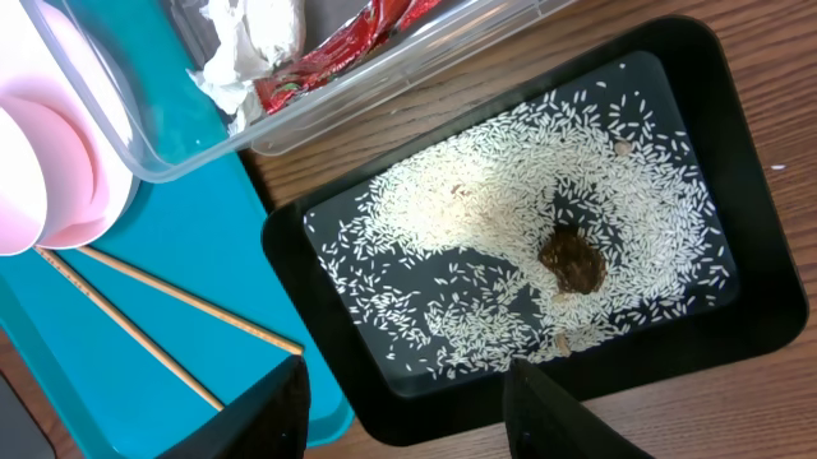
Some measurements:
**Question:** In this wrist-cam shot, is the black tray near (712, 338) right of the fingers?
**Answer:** yes

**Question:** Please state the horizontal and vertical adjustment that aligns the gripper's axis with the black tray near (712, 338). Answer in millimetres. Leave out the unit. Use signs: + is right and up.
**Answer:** [189, -96]

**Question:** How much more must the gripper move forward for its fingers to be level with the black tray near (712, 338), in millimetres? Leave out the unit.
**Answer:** 131

